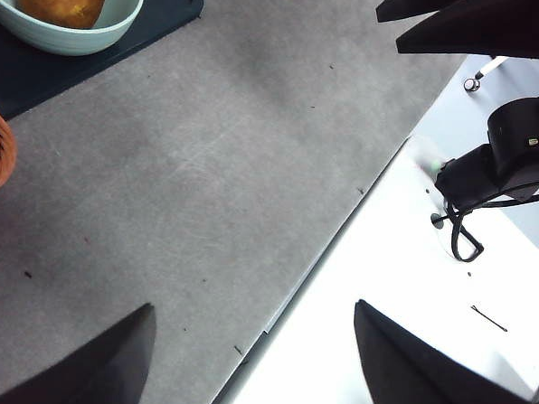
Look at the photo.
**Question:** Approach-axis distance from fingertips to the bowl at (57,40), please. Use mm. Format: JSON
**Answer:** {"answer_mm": 206}

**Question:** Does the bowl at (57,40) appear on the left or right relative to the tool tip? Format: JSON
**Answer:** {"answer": "left"}

